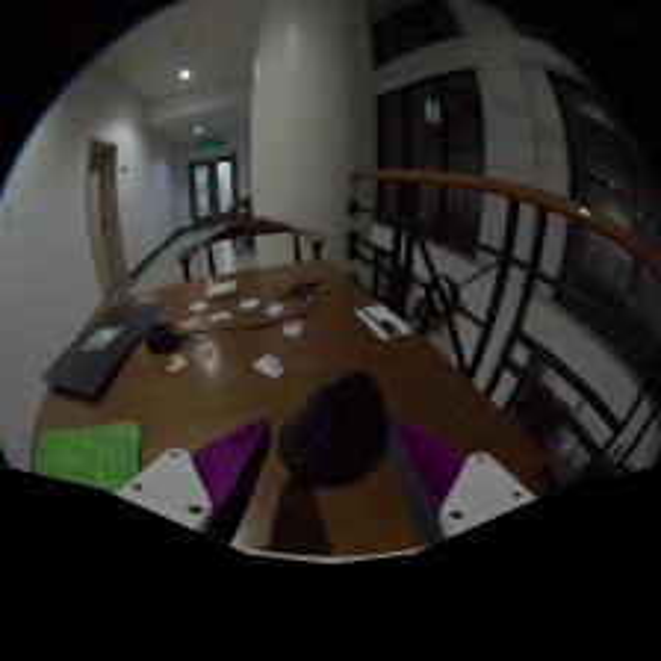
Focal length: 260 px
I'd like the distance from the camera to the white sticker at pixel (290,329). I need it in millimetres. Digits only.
410
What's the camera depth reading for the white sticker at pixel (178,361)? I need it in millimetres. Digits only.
330
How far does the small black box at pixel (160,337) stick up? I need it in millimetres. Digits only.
31
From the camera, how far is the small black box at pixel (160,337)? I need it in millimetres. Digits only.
336
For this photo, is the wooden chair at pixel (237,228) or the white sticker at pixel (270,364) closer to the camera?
white sticker
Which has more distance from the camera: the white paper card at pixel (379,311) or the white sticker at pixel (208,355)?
white paper card
